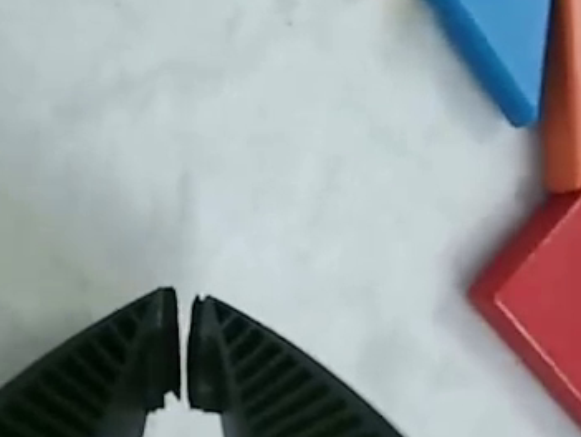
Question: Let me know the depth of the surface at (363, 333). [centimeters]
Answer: 14.1 centimeters

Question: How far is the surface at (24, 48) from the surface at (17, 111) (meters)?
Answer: 0.011 meters

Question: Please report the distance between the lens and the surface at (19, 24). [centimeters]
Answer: 12.1 centimeters

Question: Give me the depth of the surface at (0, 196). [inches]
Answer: 4.7 inches

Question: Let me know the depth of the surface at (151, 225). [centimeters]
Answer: 12.8 centimeters

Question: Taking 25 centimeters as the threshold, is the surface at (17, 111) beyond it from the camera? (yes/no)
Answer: no

